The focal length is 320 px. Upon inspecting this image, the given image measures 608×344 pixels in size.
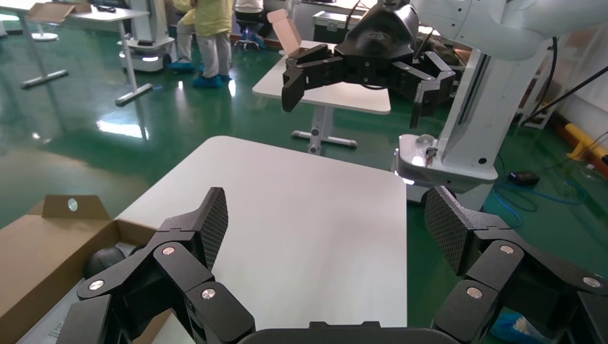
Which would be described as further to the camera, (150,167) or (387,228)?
(150,167)

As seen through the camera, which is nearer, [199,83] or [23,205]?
[23,205]

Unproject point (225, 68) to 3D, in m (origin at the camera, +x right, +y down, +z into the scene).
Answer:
(-0.905, -1.198, 3.654)

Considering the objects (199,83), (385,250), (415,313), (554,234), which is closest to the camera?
(385,250)

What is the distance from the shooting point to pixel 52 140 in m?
2.409

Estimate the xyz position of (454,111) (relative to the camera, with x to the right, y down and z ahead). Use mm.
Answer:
(886, -355, 1862)

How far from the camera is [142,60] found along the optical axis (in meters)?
3.675

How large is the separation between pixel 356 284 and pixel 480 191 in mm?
1616

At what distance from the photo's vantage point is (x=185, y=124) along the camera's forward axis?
278.2 centimetres

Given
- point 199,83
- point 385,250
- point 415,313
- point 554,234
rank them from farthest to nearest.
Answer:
point 199,83 → point 554,234 → point 415,313 → point 385,250

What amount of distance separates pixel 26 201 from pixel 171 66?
98.09 inches

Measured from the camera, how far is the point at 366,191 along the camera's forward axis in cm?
81.9

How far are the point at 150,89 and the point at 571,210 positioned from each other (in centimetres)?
394.2

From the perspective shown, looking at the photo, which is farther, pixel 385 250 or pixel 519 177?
pixel 519 177

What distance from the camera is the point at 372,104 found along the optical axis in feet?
4.462

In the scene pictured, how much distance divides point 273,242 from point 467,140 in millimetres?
1546

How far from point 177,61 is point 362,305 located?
403.9 centimetres

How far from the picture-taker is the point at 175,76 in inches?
151.42

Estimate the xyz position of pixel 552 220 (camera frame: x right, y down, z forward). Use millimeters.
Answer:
(1713, 335, 2150)

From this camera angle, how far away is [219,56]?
3.561 meters

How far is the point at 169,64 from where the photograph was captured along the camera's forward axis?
3.864 m

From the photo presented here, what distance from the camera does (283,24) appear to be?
59.30 inches

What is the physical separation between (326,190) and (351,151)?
1911 mm
